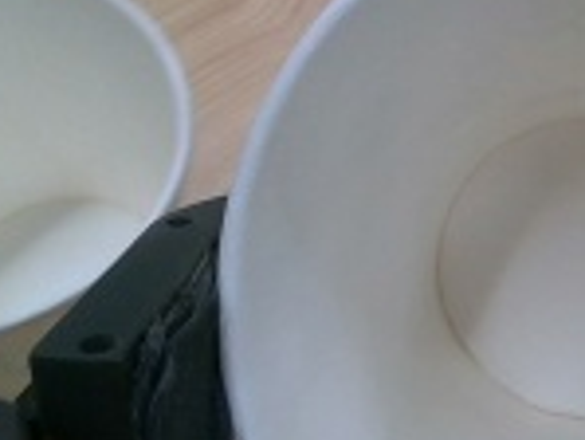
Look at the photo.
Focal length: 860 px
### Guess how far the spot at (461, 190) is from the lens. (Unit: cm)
13.2 cm

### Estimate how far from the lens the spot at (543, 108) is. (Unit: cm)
11.9 cm

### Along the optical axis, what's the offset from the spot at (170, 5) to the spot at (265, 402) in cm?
-17.6 cm

